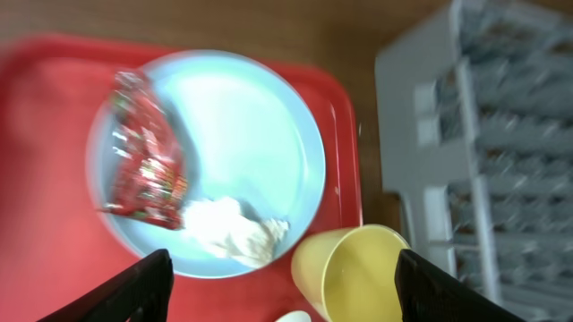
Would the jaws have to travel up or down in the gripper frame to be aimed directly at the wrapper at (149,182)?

The gripper should go down.

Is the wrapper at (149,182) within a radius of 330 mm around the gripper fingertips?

Yes

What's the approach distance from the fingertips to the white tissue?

Approx. 97 mm.

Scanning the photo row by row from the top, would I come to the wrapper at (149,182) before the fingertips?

Yes.

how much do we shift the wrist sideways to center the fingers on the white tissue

Approximately 36 mm left.

